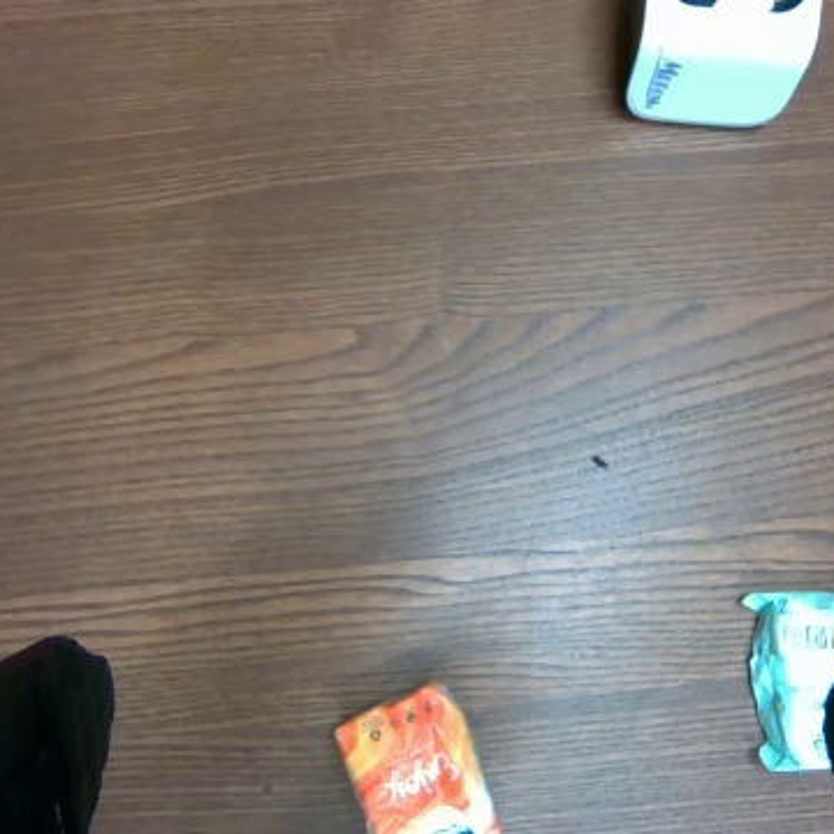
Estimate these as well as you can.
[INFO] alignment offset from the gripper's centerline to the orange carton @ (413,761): left: 2 cm; down: 20 cm
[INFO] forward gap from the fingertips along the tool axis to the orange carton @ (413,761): 15 cm
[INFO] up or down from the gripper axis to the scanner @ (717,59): up
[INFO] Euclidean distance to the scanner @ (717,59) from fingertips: 39 cm
